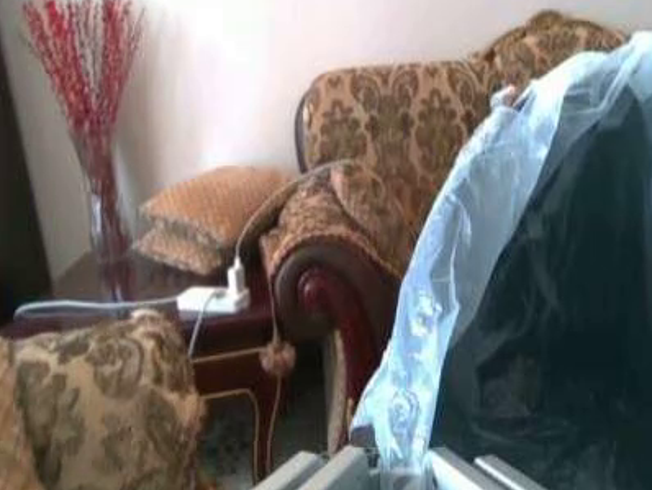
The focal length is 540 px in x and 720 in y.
Operator: Would you say the spot at pixel column 274, row 377 lies more than 0.7 meters from where the camera is?
Robot: yes
Operator: How far is the spot at pixel column 171, row 95 from where the picture was taken? Roughly is fine. Tell me briefly.
Robot: About 2.2 meters from the camera.
Operator: Say how much deeper the spot at pixel column 323, row 433 sits than the spot at pixel column 100, row 487. Roughly is fine. Tell me briefly.
Robot: It's 0.8 meters farther away.
Operator: How much distance separates the camera from the spot at pixel column 371, row 353? Roughly is fine. Tell me briefly.
Robot: The depth is 1.4 meters.
Operator: Give an estimate of the distance between the spot at pixel column 274, row 377 and the spot at pixel column 371, row 353. Roughly is fine. Tell me briefly.
Robot: It comes to 0.3 meters.
Operator: How far from the camera would you say the spot at pixel column 189, row 77 is? Roughly is fine. Tell me briefly.
Robot: About 2.2 meters from the camera.
